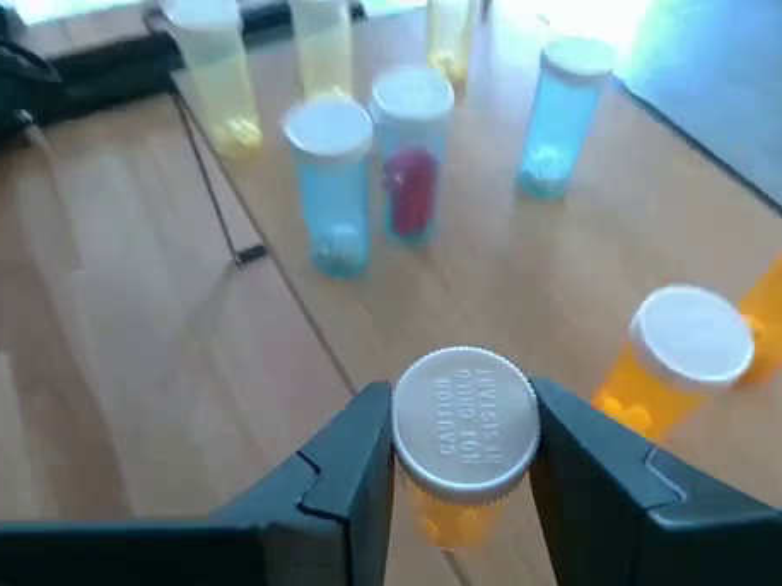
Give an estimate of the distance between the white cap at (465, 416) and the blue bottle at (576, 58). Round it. ~6 inches
